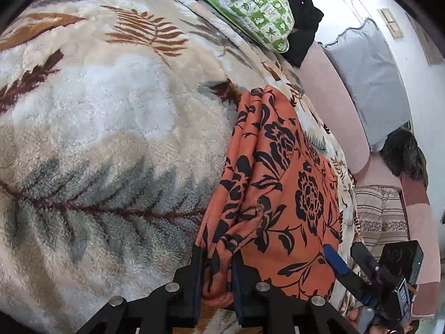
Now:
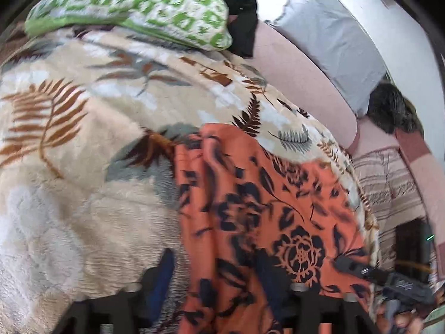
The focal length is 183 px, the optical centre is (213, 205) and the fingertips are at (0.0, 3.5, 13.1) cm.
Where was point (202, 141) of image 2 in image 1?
[263, 94]
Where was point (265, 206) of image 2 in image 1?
[296, 149]
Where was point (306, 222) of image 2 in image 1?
[317, 180]
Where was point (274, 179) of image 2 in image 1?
[302, 143]
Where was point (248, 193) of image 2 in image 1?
[285, 134]
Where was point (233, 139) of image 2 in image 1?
[282, 102]
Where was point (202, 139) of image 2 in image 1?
[263, 93]
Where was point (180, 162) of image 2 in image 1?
[245, 100]
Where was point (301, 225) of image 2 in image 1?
[314, 178]
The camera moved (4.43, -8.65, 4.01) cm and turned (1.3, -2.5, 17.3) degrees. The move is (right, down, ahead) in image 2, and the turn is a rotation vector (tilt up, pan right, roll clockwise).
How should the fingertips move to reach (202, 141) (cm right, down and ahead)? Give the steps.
In image 1: (263, 94)
Lens distortion: too large to triangulate
Depth ≈ 14.2 cm
Right of the camera ≈ -0.9 cm
Down from the camera ≈ -5.2 cm
From the fingertips = (right, down, depth) - fingertips = (-0.9, -5.2, 14.2) - (0.0, 3.5, 13.1) = (-0.9, -8.7, 1.1) cm
Between the fingers? no
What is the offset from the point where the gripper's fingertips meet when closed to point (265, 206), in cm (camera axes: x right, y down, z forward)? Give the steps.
In image 1: (296, 149)
Lens distortion: too large to triangulate
Depth ≈ 15.3 cm
Right of the camera = (x - centre x) × depth / focal length = (265 - 213) × 15.3 / 183 = 4.3 cm
Down from the camera = (y - centre y) × depth / focal length = (206 - 205) × 15.3 / 183 = 0.1 cm
From the fingertips = (right, down, depth) - fingertips = (4.3, 0.1, 15.3) - (0.0, 3.5, 13.1) = (4.3, -3.4, 2.2) cm
Between the fingers? no
